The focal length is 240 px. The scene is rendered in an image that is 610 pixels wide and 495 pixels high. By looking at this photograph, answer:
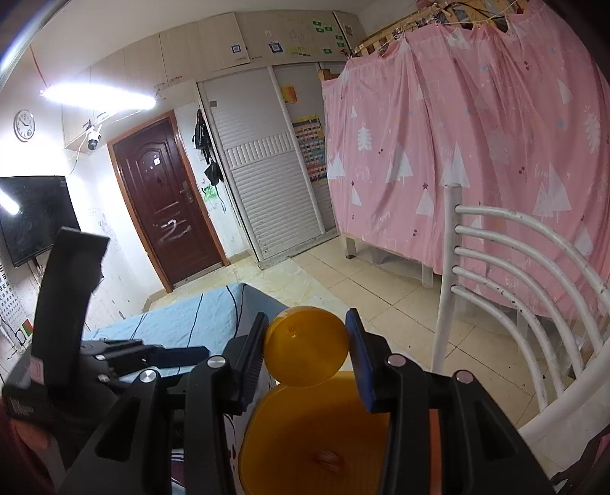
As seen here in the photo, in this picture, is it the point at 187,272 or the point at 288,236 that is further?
the point at 187,272

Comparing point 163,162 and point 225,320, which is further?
point 163,162

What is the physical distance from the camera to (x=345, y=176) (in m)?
1.621

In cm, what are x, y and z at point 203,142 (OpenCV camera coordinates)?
(-93.9, -107.4, 179.7)

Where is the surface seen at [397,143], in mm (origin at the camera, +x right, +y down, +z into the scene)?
(513, -655, 1135)

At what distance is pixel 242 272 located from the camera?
96.54 inches

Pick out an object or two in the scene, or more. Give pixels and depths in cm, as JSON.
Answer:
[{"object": "bin", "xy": [316, 437], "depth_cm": 36.2}, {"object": "lid", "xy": [307, 347], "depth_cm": 10.3}]

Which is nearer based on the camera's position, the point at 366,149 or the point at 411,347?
the point at 411,347

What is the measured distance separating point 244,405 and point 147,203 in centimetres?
290.6

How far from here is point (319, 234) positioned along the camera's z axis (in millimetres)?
2526

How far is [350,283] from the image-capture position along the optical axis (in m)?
1.697

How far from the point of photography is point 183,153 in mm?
2181

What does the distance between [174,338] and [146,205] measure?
261.9 cm

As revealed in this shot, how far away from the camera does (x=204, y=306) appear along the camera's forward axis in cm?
39.0

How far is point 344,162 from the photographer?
158.0 centimetres

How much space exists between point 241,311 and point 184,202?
100.27 inches

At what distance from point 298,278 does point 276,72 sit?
83.09 inches

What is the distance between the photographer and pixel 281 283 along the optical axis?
1996mm
